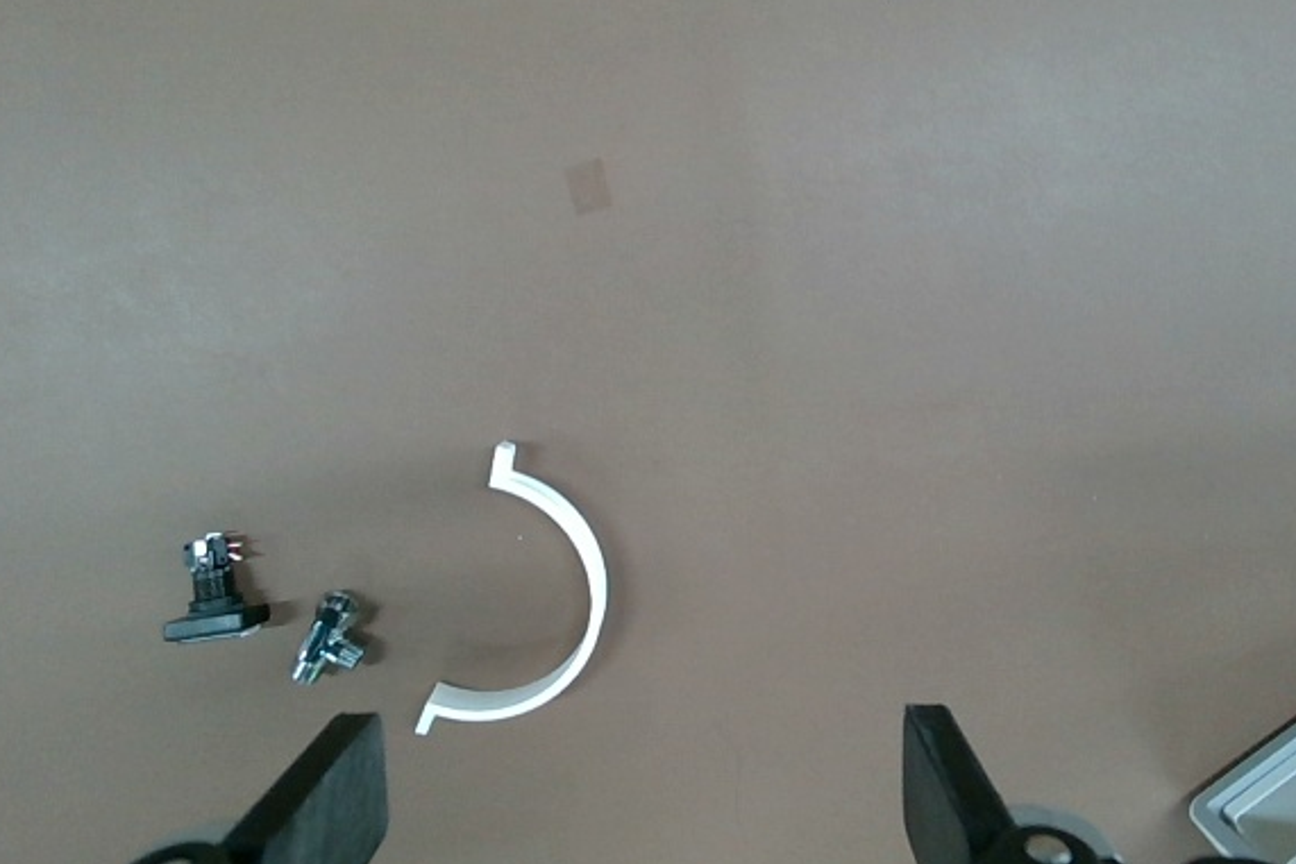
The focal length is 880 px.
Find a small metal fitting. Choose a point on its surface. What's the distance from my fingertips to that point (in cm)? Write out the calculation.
Where the fingertips would meet: pixel (648, 730), depth ≈ 16.4 cm
Small metal fitting: pixel (325, 647), depth ≈ 55.6 cm
Forward = object depth − fingertip depth = 55.6 − 16.4 = 39.2 cm
Right of the fingertips ≈ -23.0 cm
Down from the fingertips ≈ 9.7 cm
Total distance = √(forward² + right² + down²) = √(39.2² + (-23.0)² + 9.7²) = 46.5 cm
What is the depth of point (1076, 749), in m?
0.580
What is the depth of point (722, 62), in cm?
53.0
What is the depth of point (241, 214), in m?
0.541
